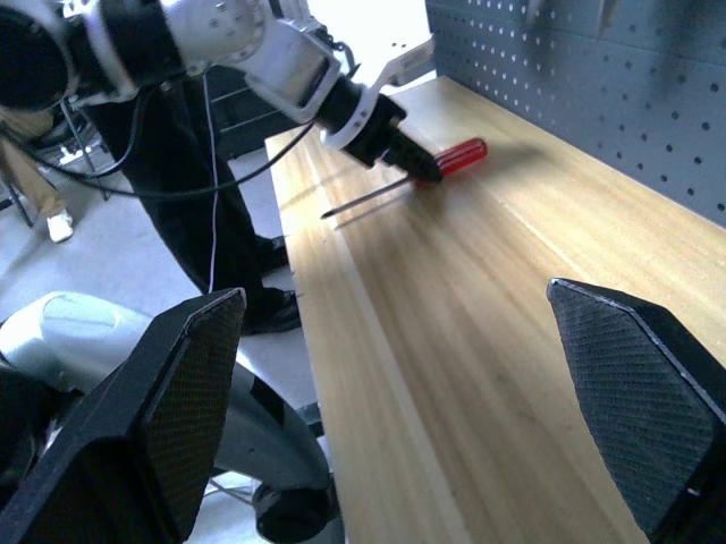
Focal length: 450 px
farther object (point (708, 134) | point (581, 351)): point (708, 134)
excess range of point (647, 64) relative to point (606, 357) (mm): 221
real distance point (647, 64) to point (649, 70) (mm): 5
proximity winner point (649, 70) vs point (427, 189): point (649, 70)
